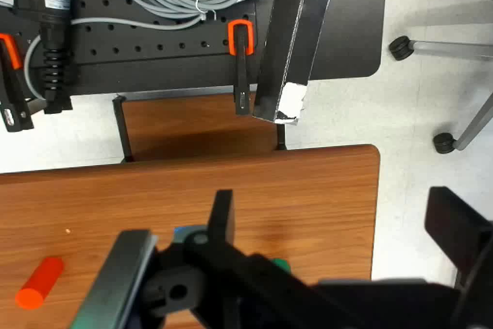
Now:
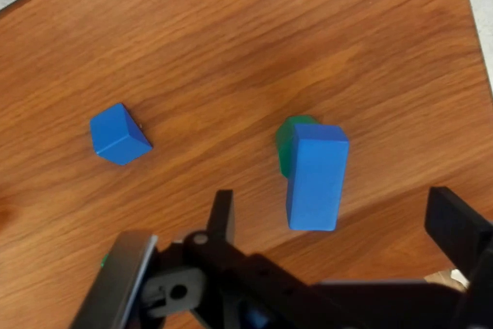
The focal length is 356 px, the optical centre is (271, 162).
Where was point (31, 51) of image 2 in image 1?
[164, 189]
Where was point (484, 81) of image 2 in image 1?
[370, 270]
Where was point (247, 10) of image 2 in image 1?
[278, 208]
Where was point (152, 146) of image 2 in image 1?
hidden
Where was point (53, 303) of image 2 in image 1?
hidden
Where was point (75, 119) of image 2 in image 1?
[167, 225]
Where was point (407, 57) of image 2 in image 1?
[341, 250]
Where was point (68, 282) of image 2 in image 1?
hidden
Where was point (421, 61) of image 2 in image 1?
[346, 254]
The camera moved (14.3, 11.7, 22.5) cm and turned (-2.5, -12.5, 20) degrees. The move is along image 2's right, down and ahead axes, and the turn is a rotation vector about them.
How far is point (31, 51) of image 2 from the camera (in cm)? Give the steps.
Match in image 1: (164, 189)
Lens distortion: small
With the camera's turn undone = (164, 189) rotated by (2.5, 12.5, -20) degrees = (256, 193)
Shift in x = 256 - 31 = 225 px
Pixels from centre = 256 - 271 = -15 px
Depth = (focal length × move right - pixels from centre × move ahead) / shift = (356 × 14.3 - (-15) × 22.5) / 225 = (5090.8 - (-337.5)) / 225 = 5428.3 / 225 = 24.1 cm
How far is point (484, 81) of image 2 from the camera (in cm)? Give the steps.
Match in image 1: (370, 270)
Lens distortion: small
With the camera's turn undone = (370, 270) rotated by (2.5, 12.5, -20) degrees = (490, 205)
Shift in y = 205 - 81 = 124 px
Pixels from centre = 205 - 162 = 43 px
Depth = (focal length × move down - pixels from centre × move ahead) / shift = (356 × 11.7 - 43 × 22.5) / 124 = (4165.2 - 967.5) / 124 = 3197.7 / 124 = 25.8 cm
